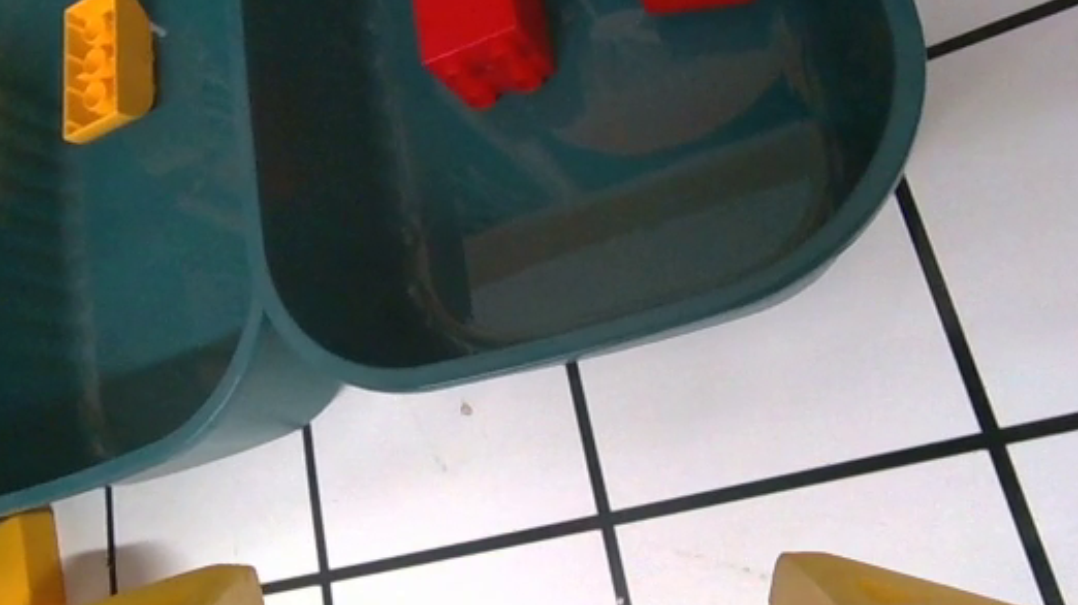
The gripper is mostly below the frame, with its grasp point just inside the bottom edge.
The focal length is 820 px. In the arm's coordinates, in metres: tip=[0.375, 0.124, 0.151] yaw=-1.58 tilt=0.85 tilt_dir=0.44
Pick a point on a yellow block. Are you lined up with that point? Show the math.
Yellow block: pixel (108, 29)
Spot straight below the gripper: (748, 560)
Error right in the picture ≈ -0.234 m
Error up in the picture ≈ 0.214 m
Picture right, in the arm's axes = (cos(yaw), sin(yaw)) = (cos(-1.58), sin(-1.58)) = (-0.009, -1.000)
Picture up, in the arm's axes = (-sin(yaw), cos(yaw)) = (1.000, -0.009)
Move = error right × picture right + error up × picture up = -0.234 × (-0.009, -1.000) + 0.214 × (1.000, -0.009) = (0.216, 0.232) m
New position = tip + move = (0.375, 0.124) + (0.216, 0.232) = (0.591, 0.356) m
Distance to move = √(0.216² + 0.232²) = 0.317 m
Lined up (within 0.02 m)? 0.317 ≥ 0.02, so no
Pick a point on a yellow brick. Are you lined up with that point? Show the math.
Yellow brick: pixel (15, 552)
Spot straight below the gripper: (748, 560)
Error right in the picture ≈ -0.275 m
Error up in the picture ≈ 0.003 m
Picture right, in the arm's axes = (cos(yaw), sin(yaw)) = (cos(-1.58), sin(-1.58)) = (-0.009, -1.000)
Picture up, in the arm's axes = (-sin(yaw), cos(yaw)) = (1.000, -0.009)
Move = error right × picture right + error up × picture up = -0.275 × (-0.009, -1.000) + 0.003 × (1.000, -0.009) = (0.005, 0.275) m
New position = tip + move = (0.375, 0.124) + (0.005, 0.275) = (0.380, 0.399) m
Distance to move = √(0.005² + 0.275²) = 0.275 m
Lined up (within 0.02 m)? 0.275 ≥ 0.02, so no
